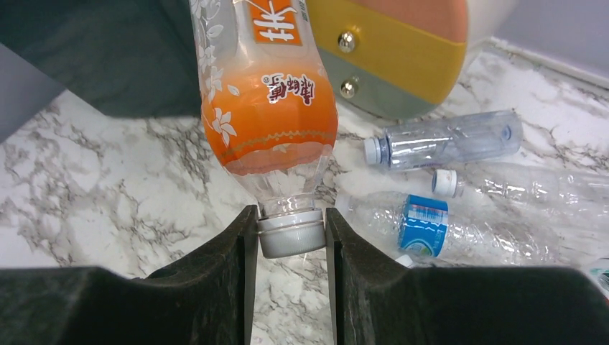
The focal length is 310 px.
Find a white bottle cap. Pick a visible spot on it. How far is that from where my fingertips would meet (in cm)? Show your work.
Where the fingertips would meet: at (292, 213), depth ≈ 14.9 cm
White bottle cap: at (290, 233), depth ≈ 12.8 cm
Ahead = object depth - fingertip depth = 12.8 - 14.9 = -2.1 cm
Right of the fingertips ≈ 0.0 cm
Down from the fingertips ≈ 0.6 cm
Straight-line distance = √(ahead² + right² + down²) = √((-2.1)² + 0.0² + 0.6²) = 2.2 cm
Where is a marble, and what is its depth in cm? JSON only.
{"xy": [119, 192], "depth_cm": 45.1}
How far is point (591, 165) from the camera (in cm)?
37.6
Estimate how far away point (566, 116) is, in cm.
40.8
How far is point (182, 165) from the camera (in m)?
0.456
